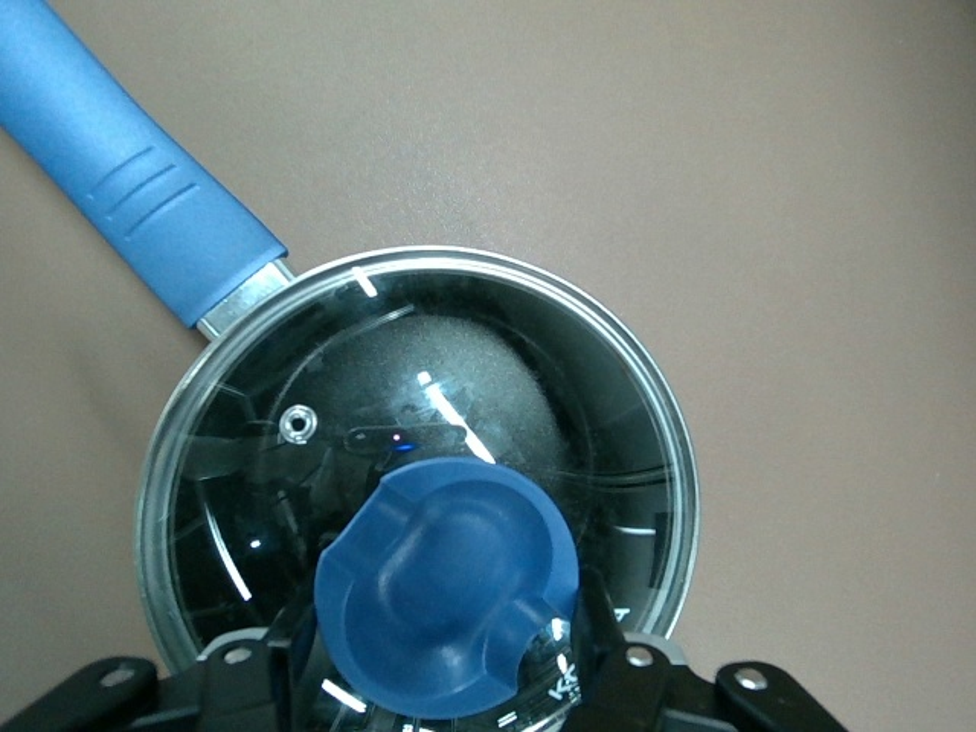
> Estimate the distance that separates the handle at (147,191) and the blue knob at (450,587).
around 13.3cm
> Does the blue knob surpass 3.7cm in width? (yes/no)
yes
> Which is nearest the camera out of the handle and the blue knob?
the blue knob
